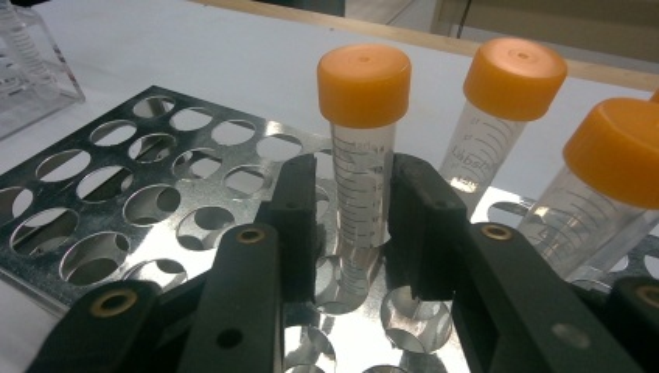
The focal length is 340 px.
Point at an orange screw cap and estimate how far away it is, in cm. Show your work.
Location: (611, 146)
Opposite edges: (610, 100), (610, 196)
Size in the image = 196 - 100 = 96 px
Physical size ~ 1.8 cm
Distance = focal length * physical size / size in the image = 340 * 1.8 / 96 = 6.4 cm
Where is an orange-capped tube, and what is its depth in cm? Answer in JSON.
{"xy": [518, 70], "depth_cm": 7.5}
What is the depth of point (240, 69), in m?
0.345
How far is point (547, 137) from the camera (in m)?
0.274
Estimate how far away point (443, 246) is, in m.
0.076
